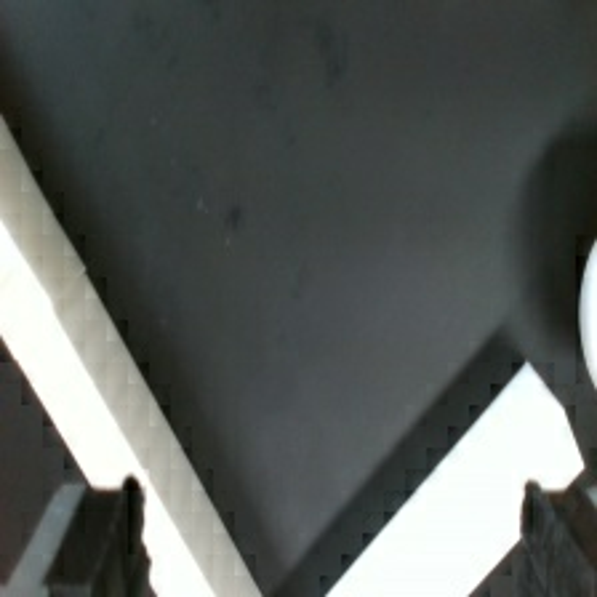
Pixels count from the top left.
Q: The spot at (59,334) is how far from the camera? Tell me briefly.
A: Around 168 millimetres.
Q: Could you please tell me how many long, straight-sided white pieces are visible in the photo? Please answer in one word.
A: Two
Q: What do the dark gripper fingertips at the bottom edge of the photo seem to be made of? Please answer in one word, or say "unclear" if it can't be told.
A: Unclear
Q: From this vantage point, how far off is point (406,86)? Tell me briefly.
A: Point (406,86) sits about 184 millimetres away.
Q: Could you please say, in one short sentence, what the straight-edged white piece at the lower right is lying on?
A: It is lying on a dark grey surface.
